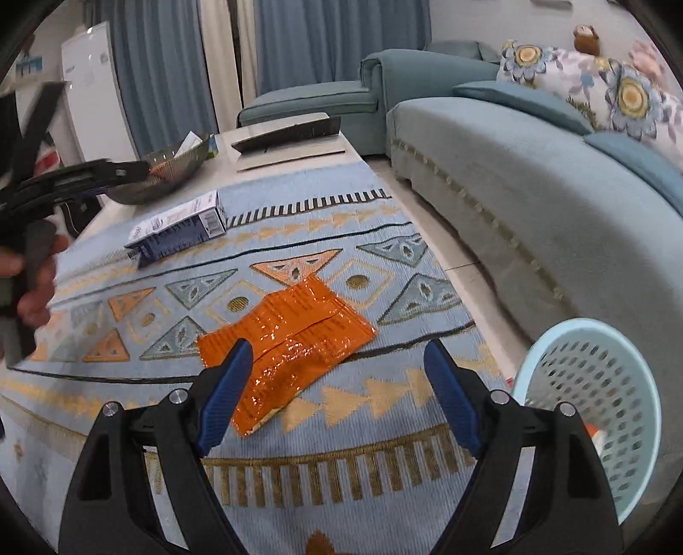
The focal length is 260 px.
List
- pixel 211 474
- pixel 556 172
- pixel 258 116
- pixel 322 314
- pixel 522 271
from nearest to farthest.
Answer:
pixel 211 474
pixel 322 314
pixel 556 172
pixel 522 271
pixel 258 116

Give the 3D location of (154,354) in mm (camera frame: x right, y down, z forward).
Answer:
(-157, 66, 174)

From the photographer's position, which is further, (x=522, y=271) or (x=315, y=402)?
(x=522, y=271)

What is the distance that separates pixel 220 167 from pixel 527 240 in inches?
27.36

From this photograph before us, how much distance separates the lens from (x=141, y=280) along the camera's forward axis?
24.4 centimetres

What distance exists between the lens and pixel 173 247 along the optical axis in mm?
268

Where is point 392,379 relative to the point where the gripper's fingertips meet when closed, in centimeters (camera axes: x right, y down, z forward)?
(3.0, 2.7, 2.2)

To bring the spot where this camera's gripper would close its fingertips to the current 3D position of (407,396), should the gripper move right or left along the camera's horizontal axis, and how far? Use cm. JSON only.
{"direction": "right", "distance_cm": 3.8}

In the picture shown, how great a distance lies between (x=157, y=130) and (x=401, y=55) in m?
2.10

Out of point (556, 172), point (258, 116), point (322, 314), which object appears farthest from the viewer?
point (258, 116)

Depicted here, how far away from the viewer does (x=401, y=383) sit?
149mm

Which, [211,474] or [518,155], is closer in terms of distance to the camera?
[211,474]

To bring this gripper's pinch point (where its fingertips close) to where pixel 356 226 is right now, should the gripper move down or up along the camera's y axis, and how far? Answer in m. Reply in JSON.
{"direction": "up", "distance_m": 0.088}

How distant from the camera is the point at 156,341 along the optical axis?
184 mm

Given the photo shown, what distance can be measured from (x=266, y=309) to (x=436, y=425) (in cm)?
14.1

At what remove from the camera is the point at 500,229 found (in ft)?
1.88

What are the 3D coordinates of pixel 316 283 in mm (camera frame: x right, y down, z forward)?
(-19, 5, 208)

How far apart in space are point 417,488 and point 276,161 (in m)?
0.50

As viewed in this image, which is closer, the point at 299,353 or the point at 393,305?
the point at 299,353

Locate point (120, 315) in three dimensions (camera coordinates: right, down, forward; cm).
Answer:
(-23.8, 4.2, 20.7)

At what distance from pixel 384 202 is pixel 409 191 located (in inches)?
35.48

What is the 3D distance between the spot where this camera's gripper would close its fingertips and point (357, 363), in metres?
0.04

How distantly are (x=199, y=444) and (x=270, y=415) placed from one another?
8.8 centimetres

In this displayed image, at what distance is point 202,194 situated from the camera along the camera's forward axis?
0.40 metres

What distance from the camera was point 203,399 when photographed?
72 mm

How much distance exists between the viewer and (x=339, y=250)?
243mm

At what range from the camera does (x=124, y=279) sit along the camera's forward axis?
251mm
